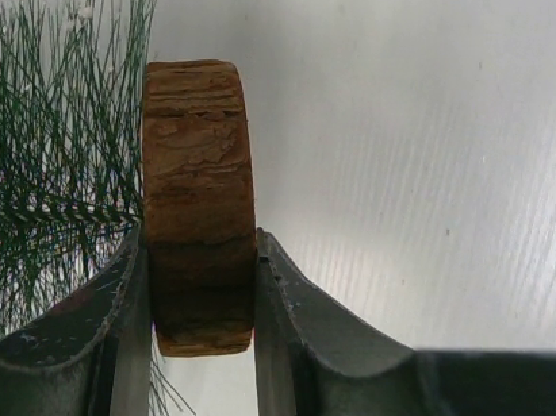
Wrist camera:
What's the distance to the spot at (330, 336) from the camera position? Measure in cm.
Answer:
I'd say 8.1 cm.
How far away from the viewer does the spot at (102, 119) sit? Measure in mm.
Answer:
Somewhere near 162 mm.
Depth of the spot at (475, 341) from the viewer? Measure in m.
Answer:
Maybe 0.237 m.
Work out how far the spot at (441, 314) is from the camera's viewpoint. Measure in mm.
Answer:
About 238 mm.
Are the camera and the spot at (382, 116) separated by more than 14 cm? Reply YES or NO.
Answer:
YES
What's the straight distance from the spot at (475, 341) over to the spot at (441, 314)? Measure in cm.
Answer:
Just about 1.7 cm.
